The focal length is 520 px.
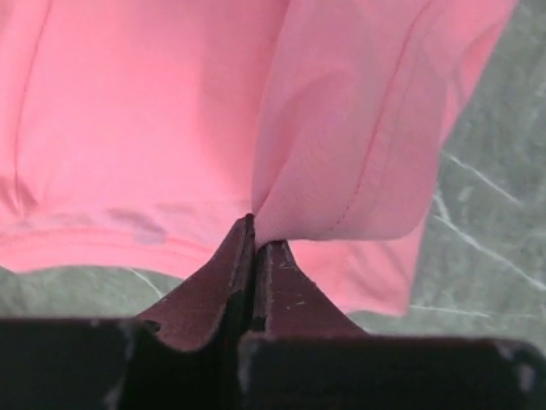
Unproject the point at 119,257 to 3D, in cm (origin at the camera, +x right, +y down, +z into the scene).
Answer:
(-8.0, 2.7, 27.4)

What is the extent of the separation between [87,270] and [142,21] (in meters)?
0.139

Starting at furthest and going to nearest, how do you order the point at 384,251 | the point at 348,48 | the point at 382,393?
the point at 384,251, the point at 348,48, the point at 382,393

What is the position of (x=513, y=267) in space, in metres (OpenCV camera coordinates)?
(0.129, 0.033, 0.275)

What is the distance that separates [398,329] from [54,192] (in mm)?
200

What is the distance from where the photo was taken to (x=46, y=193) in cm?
25.3

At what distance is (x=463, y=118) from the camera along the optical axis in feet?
0.763

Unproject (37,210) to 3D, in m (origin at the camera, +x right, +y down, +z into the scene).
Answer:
(-0.114, 0.003, 0.254)

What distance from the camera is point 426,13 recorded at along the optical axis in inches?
7.26

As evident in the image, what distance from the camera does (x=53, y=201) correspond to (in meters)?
0.255

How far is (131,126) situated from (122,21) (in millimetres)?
47

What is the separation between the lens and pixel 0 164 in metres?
0.238

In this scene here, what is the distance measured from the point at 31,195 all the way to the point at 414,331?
0.218 meters

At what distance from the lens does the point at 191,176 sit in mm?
250

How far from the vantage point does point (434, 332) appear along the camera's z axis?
30.0cm

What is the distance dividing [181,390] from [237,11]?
18.8cm

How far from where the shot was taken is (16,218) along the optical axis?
0.248 meters

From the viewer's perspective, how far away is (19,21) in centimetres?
21.5

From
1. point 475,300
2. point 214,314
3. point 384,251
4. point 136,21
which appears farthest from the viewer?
point 475,300

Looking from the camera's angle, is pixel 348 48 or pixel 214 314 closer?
pixel 214 314

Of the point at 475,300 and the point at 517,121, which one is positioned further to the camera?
the point at 475,300

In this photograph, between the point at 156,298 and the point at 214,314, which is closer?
the point at 214,314

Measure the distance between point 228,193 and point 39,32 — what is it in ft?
0.360
